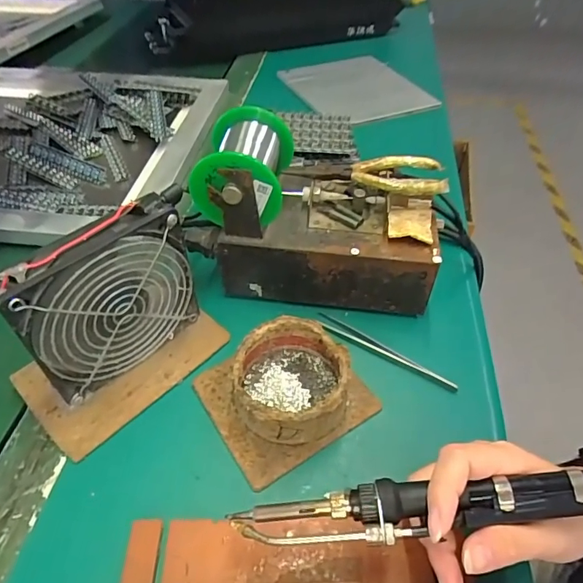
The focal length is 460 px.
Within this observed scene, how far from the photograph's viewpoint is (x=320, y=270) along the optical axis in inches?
14.69

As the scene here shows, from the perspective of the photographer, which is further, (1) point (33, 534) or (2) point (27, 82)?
(2) point (27, 82)

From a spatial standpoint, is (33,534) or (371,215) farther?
(371,215)

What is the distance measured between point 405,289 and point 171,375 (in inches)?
7.89

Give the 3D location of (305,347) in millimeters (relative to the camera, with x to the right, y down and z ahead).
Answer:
(12, 45, 370)

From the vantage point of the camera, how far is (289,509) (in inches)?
9.75

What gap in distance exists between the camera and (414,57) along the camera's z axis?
1.010 meters

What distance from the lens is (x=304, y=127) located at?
52.3 centimetres

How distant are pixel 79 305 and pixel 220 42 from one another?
0.612 metres

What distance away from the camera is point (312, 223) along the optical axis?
1.243 ft

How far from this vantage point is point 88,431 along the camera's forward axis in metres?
0.329

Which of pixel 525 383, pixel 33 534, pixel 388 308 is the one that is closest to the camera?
pixel 33 534

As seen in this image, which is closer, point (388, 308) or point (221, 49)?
point (388, 308)

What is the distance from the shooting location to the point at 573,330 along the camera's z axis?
60.23 inches

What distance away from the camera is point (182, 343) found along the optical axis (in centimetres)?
37.8

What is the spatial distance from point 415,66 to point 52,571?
3.620 ft

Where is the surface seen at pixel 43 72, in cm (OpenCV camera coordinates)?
(-37.3, -33.1, 69.2)

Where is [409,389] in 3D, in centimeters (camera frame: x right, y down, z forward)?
(9.0, 7.5, 35.0)

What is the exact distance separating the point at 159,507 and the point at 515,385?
1.443 metres

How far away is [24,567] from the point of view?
27.5 centimetres

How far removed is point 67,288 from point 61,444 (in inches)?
4.85

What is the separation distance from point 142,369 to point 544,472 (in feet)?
0.916

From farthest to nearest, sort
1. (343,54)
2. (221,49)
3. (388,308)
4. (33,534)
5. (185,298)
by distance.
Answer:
(343,54), (221,49), (388,308), (185,298), (33,534)
